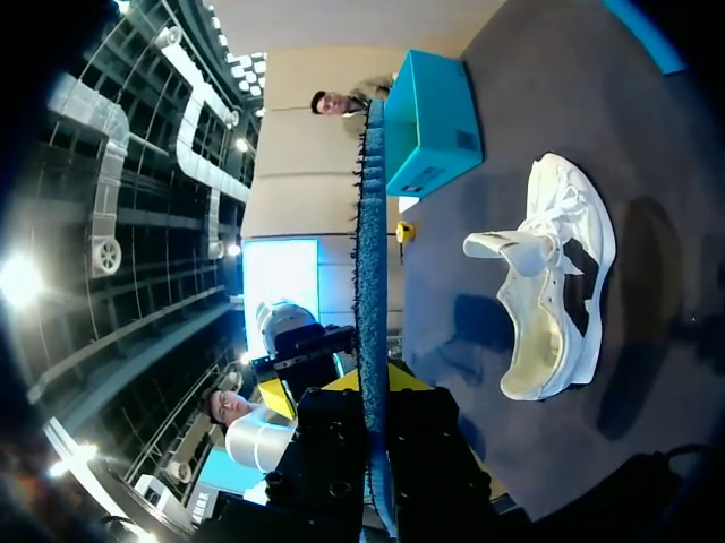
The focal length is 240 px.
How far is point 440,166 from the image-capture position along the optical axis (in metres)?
0.46

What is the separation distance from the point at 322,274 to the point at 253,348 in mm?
885

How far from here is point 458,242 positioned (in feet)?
1.78

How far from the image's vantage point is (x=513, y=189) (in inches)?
13.19

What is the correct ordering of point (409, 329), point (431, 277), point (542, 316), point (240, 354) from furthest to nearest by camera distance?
point (240, 354) → point (409, 329) → point (431, 277) → point (542, 316)

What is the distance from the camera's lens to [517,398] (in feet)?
0.62

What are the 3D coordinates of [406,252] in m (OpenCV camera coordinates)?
(0.112, -0.102, 0.955)

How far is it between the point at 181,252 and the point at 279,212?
466.5 centimetres

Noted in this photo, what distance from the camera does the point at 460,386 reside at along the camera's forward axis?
520 millimetres

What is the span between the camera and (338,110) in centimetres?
137.9

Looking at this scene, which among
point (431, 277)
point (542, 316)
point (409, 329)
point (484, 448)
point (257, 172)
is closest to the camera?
point (542, 316)

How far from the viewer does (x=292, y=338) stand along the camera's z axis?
10.44 inches

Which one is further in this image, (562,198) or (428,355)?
(428,355)

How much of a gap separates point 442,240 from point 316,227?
153.9 cm

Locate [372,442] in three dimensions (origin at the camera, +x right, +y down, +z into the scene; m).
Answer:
(-0.002, 0.057, 0.068)

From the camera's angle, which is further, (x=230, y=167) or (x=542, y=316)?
(x=230, y=167)

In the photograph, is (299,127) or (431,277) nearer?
(431,277)

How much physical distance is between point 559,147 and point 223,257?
7807 mm

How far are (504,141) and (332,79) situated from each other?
223.4 centimetres

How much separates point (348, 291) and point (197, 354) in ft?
18.72

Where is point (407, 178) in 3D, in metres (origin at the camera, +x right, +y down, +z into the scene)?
(0.071, -0.247, 0.549)

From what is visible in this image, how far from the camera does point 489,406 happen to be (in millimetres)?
394

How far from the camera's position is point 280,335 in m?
0.26
